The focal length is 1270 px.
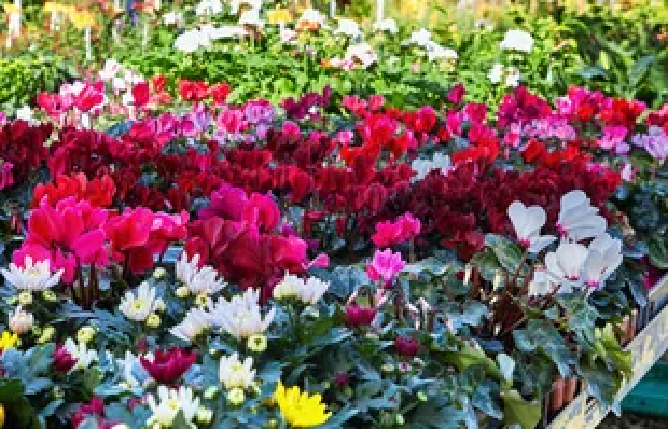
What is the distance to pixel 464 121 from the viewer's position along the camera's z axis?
3361mm

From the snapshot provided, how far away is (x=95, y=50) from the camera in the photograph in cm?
685

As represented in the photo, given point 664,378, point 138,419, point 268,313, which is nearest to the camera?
point 138,419

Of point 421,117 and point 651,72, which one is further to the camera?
point 651,72

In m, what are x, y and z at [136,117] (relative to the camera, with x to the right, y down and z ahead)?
(-0.56, -0.28, 3.59)

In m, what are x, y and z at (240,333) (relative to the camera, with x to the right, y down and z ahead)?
(-0.09, 0.11, 1.20)

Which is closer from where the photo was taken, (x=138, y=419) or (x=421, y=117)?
(x=138, y=419)

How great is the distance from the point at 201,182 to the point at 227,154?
527mm

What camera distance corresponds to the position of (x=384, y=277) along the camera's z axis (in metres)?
1.49

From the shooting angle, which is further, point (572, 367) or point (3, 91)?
point (3, 91)

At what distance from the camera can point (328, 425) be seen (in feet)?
3.60

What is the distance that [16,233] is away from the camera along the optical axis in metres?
1.87

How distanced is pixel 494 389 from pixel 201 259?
369 mm

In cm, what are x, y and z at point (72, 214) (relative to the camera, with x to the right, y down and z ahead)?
(-29, 0, 140)

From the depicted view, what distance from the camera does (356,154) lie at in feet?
7.12

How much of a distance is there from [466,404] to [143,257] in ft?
1.35

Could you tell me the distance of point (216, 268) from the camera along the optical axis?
4.83ft

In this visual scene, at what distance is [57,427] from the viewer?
45.2 inches

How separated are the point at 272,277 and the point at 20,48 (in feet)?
22.9

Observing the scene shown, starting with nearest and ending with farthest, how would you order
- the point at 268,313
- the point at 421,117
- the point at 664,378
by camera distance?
the point at 268,313 < the point at 421,117 < the point at 664,378

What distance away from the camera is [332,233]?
1.88m

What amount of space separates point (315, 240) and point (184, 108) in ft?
7.34

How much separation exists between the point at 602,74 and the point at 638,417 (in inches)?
51.2
